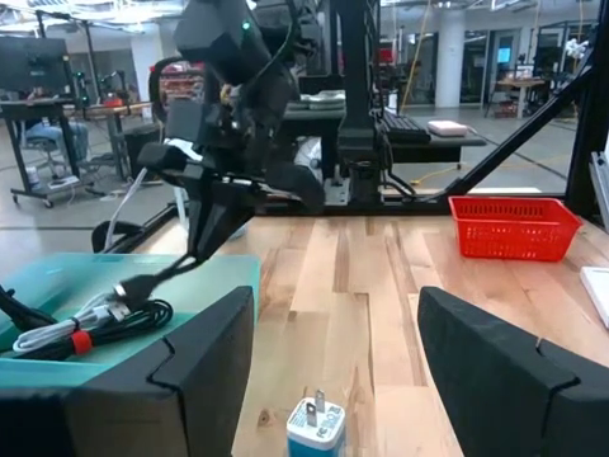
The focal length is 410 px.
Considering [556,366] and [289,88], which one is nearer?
[556,366]

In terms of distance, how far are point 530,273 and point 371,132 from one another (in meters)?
0.32

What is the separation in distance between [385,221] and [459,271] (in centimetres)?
24.2

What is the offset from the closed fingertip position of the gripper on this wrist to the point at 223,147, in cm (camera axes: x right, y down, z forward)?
(-8.2, -9.4, 26.5)

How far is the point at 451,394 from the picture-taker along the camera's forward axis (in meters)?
0.09

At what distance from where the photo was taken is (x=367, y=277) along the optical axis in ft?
1.95

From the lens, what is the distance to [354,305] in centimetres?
52.4

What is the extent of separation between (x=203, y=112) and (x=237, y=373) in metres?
0.33

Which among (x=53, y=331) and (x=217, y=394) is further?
(x=53, y=331)

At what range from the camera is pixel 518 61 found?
415.2 cm

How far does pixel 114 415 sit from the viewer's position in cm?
4.1

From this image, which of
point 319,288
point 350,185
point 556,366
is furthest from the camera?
point 350,185

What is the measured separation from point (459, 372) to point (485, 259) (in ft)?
1.98

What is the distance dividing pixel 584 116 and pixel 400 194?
1.143 ft

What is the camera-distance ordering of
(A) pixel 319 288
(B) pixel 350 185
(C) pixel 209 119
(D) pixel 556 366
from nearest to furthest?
(D) pixel 556 366 < (C) pixel 209 119 < (A) pixel 319 288 < (B) pixel 350 185

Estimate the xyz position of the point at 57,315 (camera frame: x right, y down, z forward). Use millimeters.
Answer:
(-307, 108, 502)

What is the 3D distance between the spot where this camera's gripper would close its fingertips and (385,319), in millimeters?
403

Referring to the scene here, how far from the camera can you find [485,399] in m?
0.07

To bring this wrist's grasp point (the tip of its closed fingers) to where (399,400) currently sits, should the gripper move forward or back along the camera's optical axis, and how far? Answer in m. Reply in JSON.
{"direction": "forward", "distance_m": 0.259}

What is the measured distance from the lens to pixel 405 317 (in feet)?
1.61

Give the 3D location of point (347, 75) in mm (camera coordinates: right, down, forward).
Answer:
(67, -241, 651)

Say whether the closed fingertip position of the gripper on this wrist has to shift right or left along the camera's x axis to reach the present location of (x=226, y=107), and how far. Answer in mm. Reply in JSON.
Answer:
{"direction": "left", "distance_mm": 79}

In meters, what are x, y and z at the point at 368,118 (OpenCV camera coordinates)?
(0.104, -0.179, 0.673)

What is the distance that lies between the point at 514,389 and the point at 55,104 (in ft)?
13.40

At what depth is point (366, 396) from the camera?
0.38 meters

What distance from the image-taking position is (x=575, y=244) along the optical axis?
0.67 m

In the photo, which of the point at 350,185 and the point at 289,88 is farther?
the point at 350,185
